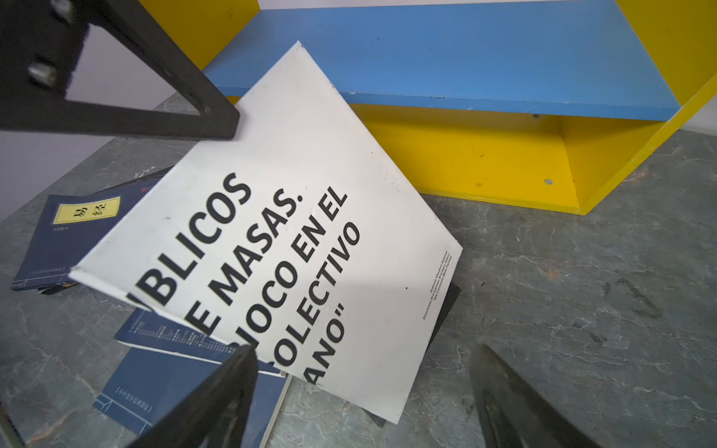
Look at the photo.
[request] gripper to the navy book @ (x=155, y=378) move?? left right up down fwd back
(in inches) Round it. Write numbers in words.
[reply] left eight inches, then down seven inches, then forward four inches
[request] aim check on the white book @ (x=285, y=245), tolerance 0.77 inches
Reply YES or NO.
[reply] NO
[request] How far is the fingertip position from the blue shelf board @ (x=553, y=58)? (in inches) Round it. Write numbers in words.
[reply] thirteen inches
